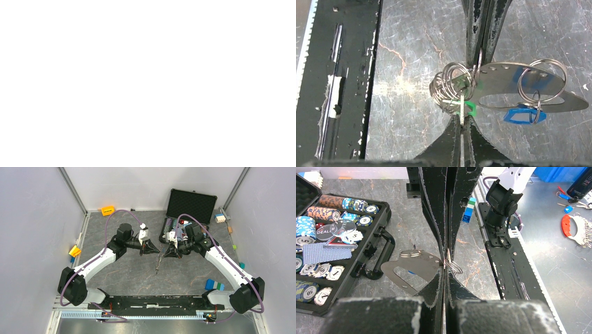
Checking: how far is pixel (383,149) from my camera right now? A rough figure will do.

Roughly 0.36 m.

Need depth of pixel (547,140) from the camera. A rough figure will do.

The camera is 0.34 m from pixel (547,140).

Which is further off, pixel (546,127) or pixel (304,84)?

It would be pixel (304,84).

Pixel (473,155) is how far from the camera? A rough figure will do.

I'd estimate 0.08 m.

